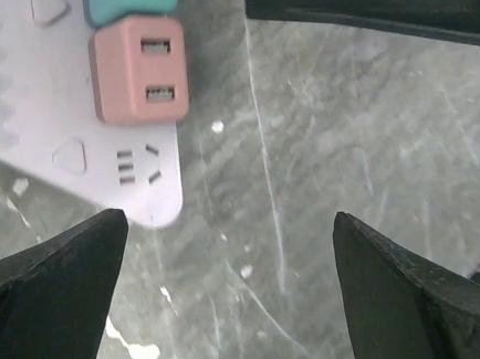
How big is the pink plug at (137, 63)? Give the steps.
Real size ≈ 4.0 cm
Opposite edges: (133, 15), (144, 123)
Apparent size = √((144 - 133)² + (123 - 15)²) = 109 px
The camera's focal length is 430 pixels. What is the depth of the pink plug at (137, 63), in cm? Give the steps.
Depth = focal length · real size / apparent size = 430 · 4.0 / 109 = 15.8 cm
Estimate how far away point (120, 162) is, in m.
0.207
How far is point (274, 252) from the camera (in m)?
0.285
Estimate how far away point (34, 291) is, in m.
0.087
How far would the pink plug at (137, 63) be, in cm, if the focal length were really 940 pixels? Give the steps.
Depth = focal length · real size / apparent size = 940 · 4.0 / 109 = 34.5 cm
